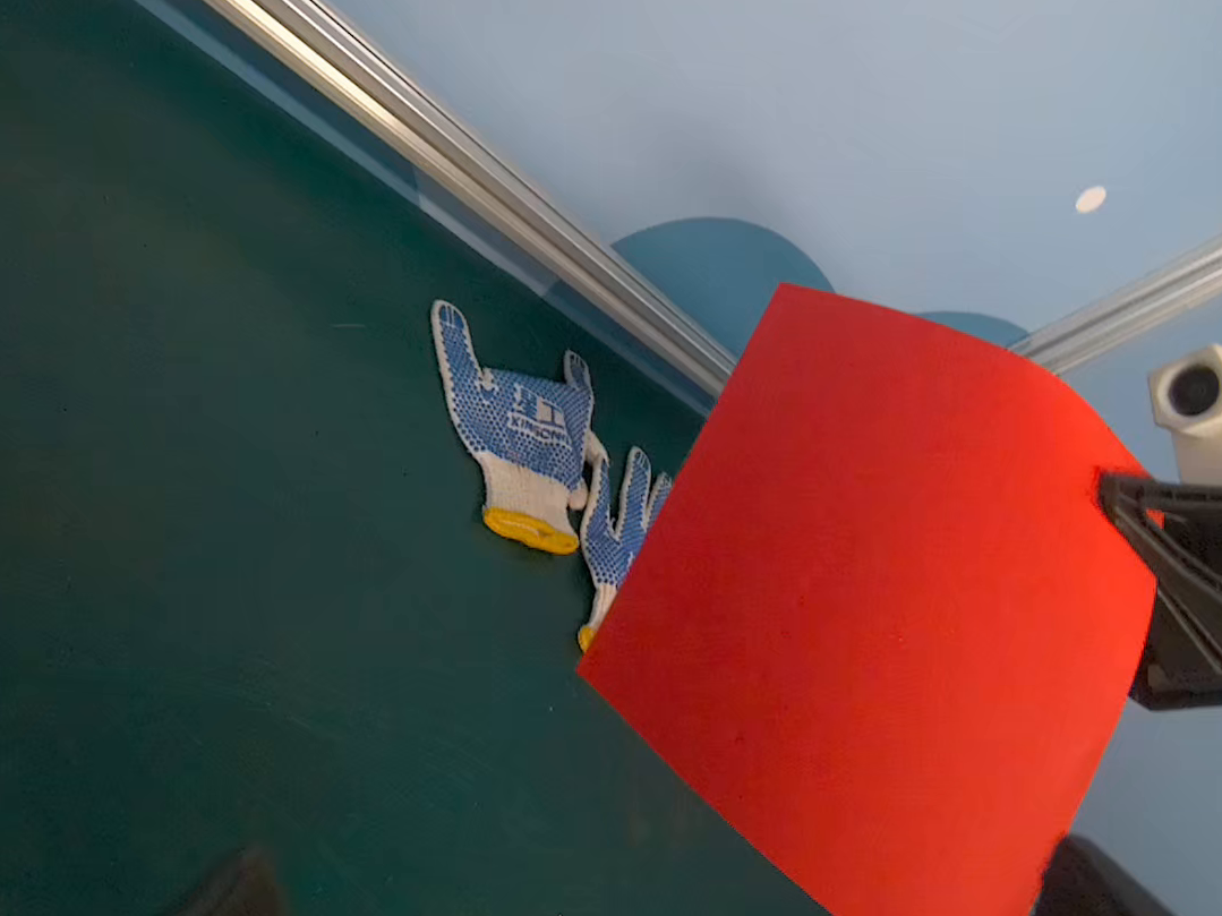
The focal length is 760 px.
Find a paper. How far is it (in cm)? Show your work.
Position in the image: (865, 648)
Edges: (770, 860), (1029, 363)
Size in the image = sqrt((1029 - 770)^2 + (860 - 363)^2) = 560 px
Actual size ≈ 16.8 cm
Depth = focal length * actual size / size in the image = 760 * 16.8 / 560 = 22.8 cm
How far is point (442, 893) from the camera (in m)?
0.34
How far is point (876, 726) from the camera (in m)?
0.22
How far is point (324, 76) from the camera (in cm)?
41.9
